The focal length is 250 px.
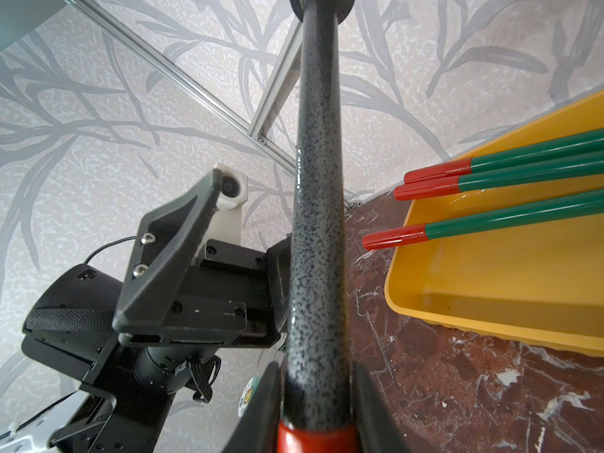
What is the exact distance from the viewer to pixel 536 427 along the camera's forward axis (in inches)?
8.53

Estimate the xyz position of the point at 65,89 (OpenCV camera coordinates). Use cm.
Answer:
(-59.6, -32.3, 67.6)

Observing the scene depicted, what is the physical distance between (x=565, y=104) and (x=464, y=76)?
157mm

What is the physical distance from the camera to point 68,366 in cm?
19.8

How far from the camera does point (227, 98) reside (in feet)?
2.521

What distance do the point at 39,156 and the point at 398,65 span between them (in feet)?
2.703

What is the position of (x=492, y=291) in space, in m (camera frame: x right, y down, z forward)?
(0.237, 0.076, 0.305)

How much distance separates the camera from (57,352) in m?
0.192

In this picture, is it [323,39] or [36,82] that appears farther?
[36,82]

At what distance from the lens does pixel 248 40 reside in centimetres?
58.0

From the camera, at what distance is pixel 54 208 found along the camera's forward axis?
0.624 meters

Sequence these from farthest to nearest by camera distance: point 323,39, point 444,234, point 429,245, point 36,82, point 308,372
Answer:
point 36,82 > point 429,245 > point 444,234 > point 323,39 > point 308,372

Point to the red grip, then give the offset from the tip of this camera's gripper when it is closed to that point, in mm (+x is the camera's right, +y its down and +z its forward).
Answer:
(316, 435), offset (-2, -1, -29)

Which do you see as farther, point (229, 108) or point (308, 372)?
point (229, 108)

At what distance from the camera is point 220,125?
0.809 m

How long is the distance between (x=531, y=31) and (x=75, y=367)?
628mm

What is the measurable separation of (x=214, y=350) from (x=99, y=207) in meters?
0.663

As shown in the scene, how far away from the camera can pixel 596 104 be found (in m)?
0.252
